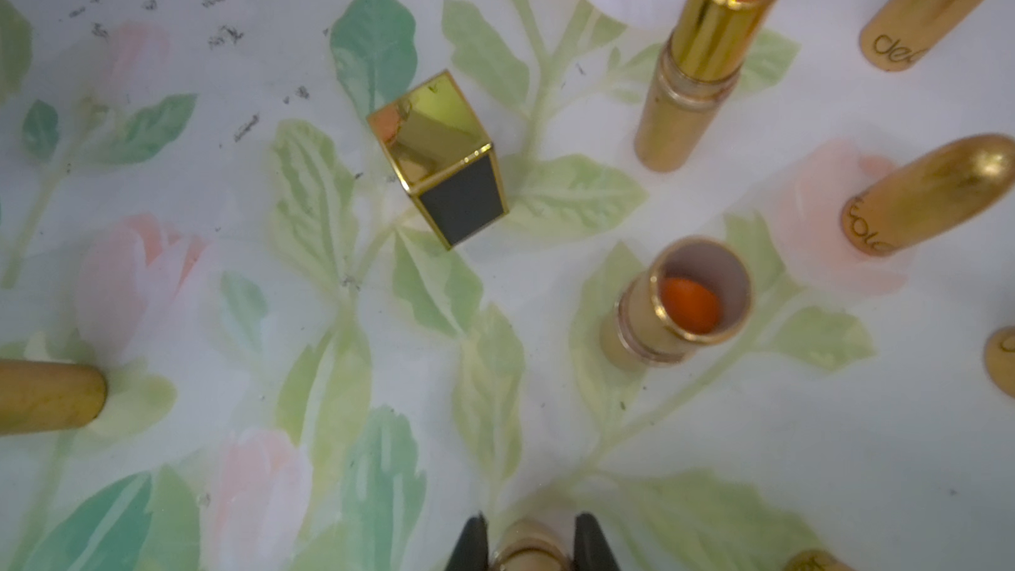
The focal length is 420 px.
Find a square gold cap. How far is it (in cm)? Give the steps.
Pixel: (433, 138)
Opposite edges: (402, 185), (487, 134)
Span in the image = sqrt((487 - 402)^2 + (185 - 134)^2) = 99 px
Actual span: about 2.2 cm
Distance from the camera = focal length * actual span / span in the image = 420 * 2.2 / 99 = 9.3 cm
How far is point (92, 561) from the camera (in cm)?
11.8
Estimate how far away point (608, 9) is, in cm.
14.4
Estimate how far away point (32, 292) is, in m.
0.134
